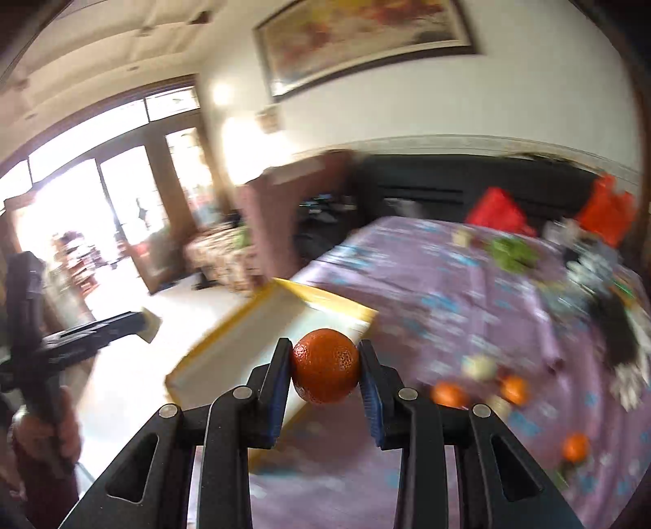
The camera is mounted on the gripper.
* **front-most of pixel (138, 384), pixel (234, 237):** Pixel (138, 384)
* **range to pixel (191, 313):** 6.7 feet
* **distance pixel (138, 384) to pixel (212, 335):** 5.5 feet
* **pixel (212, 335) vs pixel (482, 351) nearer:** Pixel (482, 351)
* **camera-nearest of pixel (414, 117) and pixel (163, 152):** Pixel (414, 117)
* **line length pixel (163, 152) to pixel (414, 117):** 9.1 feet
